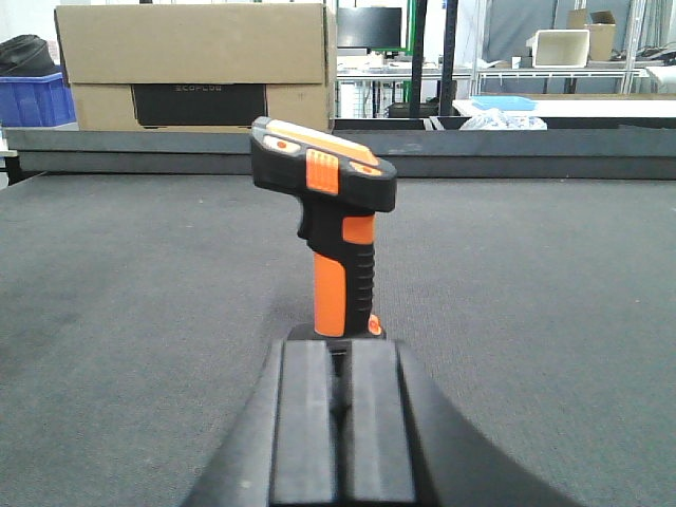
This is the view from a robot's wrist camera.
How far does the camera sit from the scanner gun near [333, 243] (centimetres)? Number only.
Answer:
37.3
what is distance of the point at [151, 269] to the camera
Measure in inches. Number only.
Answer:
23.0
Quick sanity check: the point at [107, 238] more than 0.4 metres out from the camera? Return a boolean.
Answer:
true
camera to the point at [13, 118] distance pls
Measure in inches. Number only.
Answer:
64.8
